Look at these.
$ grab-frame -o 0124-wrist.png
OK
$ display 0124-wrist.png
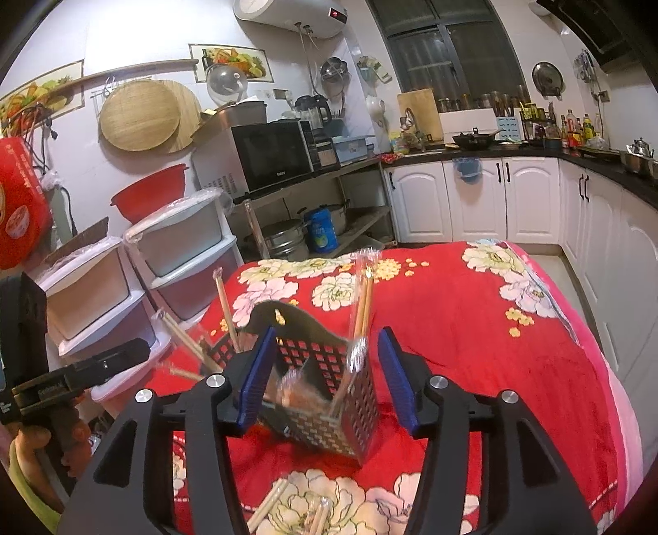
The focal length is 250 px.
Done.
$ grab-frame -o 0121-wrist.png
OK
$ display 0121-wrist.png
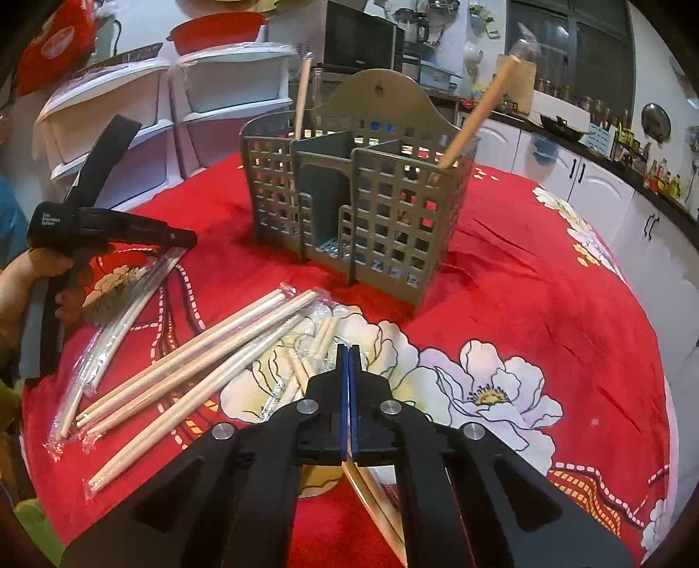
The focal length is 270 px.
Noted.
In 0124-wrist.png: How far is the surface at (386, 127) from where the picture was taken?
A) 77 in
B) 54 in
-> A) 77 in
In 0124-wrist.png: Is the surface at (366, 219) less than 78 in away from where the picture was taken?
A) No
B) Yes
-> B) Yes
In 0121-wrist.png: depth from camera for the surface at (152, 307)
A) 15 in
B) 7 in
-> B) 7 in
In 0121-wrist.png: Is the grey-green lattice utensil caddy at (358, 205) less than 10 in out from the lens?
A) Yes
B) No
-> A) Yes
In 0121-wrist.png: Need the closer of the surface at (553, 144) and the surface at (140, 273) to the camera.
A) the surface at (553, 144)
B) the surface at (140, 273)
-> B) the surface at (140, 273)
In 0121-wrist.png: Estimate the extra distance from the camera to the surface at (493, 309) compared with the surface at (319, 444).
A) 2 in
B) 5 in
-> B) 5 in
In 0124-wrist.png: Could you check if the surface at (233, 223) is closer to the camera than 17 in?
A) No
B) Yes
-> A) No
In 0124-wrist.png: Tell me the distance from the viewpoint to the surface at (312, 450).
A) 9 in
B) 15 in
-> A) 9 in
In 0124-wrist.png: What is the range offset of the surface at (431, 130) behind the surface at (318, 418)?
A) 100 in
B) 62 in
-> B) 62 in
